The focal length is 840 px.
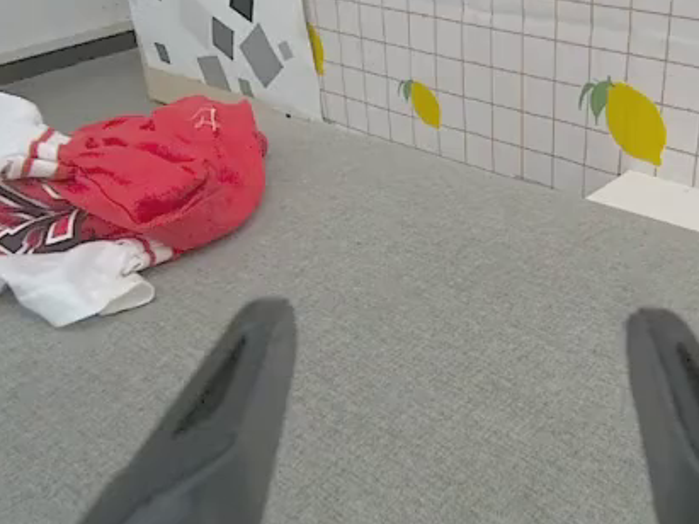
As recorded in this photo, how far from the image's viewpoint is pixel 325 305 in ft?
1.22

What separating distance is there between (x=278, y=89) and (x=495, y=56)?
0.47 meters

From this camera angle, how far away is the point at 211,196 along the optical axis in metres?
0.43

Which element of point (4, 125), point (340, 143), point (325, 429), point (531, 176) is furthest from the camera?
point (531, 176)

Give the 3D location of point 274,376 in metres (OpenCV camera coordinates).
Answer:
(-0.009, 0.014, 0.105)

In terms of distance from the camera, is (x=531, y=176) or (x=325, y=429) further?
(x=531, y=176)

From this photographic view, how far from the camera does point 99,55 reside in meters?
2.03

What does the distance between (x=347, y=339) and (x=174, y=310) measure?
0.09 metres

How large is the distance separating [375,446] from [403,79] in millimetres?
957

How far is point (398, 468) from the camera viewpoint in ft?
0.92

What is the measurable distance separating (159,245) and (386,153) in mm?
191

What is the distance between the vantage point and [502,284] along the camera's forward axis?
0.38 meters

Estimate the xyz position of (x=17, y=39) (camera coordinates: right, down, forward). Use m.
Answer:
(-0.717, -0.486, 1.902)

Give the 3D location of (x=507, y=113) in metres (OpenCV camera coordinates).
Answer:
(0.210, -0.193, 1.078)

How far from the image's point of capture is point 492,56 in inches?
41.73

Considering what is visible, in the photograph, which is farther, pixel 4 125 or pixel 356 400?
pixel 4 125

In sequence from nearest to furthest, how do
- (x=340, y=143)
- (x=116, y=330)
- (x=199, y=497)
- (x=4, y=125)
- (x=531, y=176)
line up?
(x=199, y=497) → (x=116, y=330) → (x=4, y=125) → (x=340, y=143) → (x=531, y=176)

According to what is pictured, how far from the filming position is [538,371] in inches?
12.52

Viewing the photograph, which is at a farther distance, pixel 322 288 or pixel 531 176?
pixel 531 176

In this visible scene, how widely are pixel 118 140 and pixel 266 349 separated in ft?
1.23

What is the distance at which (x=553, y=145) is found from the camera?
3.436 ft

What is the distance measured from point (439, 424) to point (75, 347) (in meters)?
0.16

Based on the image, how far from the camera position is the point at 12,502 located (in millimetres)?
297
